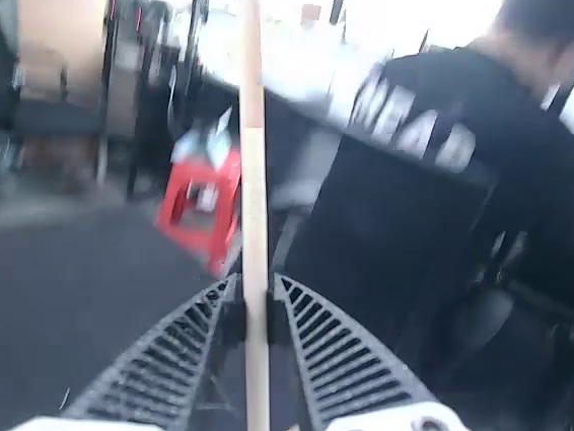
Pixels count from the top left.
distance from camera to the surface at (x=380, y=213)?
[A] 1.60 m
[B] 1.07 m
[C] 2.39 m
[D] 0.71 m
[D]
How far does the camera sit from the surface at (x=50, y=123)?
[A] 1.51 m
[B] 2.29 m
[A]
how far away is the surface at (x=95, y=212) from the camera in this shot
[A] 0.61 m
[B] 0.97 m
[A]
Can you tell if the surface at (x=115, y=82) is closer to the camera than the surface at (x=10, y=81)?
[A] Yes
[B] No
[B]
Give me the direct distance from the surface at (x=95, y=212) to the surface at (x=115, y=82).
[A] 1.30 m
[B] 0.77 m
[A]
